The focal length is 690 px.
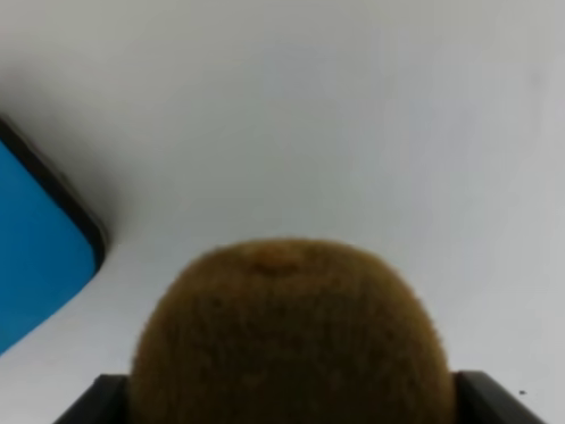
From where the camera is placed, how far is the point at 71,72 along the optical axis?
6.29 inches

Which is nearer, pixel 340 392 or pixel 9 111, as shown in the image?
pixel 340 392

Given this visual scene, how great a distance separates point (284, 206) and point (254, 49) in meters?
0.038

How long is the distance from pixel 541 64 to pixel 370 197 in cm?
5.0

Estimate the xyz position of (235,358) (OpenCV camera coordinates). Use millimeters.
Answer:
(-6, 20, 92)

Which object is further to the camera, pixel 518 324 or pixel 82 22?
pixel 518 324

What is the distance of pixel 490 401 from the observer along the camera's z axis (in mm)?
96

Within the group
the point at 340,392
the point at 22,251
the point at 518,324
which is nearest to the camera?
the point at 340,392

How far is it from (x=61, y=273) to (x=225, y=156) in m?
0.047

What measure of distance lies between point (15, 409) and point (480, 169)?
13.4 centimetres

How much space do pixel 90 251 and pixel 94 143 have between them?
0.085 feet

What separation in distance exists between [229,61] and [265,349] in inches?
3.44

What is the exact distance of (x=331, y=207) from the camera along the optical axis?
171 mm

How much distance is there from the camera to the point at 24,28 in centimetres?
15.7

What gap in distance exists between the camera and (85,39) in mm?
158

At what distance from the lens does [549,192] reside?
0.567ft

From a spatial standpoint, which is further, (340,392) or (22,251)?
(22,251)

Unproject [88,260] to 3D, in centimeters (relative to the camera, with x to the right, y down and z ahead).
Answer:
(-4.5, 1.1, 15.9)

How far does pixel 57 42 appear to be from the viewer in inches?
6.22

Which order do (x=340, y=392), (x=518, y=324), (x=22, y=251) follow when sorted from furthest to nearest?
(x=518, y=324) > (x=22, y=251) > (x=340, y=392)

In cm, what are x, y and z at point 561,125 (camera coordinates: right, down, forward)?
(6.6, -2.1, 16.9)

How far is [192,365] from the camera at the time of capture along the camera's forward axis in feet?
0.304

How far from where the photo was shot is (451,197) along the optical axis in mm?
172
